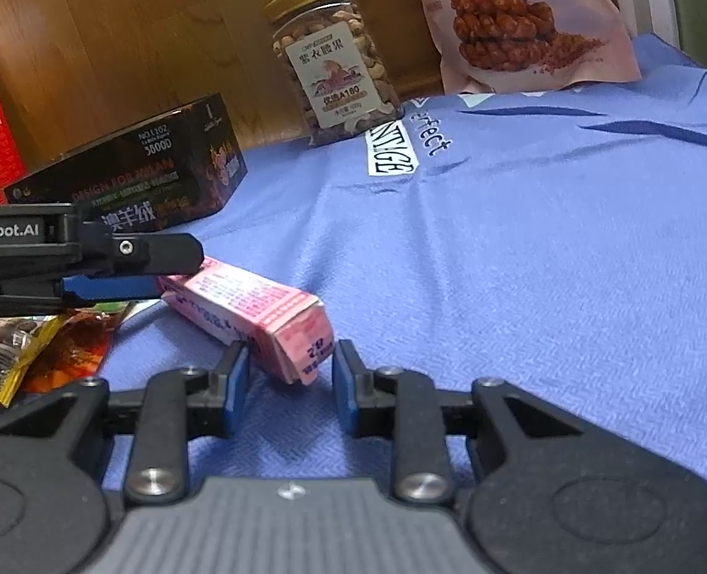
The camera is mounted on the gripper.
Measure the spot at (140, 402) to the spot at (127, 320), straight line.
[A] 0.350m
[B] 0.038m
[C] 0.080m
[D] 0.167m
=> [D]
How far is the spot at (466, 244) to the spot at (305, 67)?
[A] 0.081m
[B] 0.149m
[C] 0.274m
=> [C]
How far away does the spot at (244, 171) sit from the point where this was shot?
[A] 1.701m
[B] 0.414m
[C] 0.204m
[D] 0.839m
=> [B]
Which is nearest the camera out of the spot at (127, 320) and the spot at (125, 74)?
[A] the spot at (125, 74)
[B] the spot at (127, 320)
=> [B]
